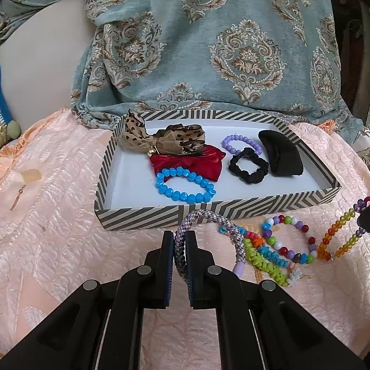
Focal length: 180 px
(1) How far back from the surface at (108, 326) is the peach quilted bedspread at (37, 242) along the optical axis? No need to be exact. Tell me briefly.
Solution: The peach quilted bedspread at (37, 242) is farther by 9 cm.
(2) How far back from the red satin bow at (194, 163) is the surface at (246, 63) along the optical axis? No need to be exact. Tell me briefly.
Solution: The surface at (246, 63) is farther by 13 cm.
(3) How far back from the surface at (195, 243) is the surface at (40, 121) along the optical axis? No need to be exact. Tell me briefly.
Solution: The surface at (40, 121) is farther by 28 cm.
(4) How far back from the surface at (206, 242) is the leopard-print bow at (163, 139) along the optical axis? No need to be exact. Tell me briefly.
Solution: The leopard-print bow at (163, 139) is farther by 7 cm.
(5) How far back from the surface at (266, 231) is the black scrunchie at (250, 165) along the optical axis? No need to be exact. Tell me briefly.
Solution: The black scrunchie at (250, 165) is farther by 9 cm.
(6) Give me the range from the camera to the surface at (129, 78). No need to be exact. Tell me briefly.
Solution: 36 cm.
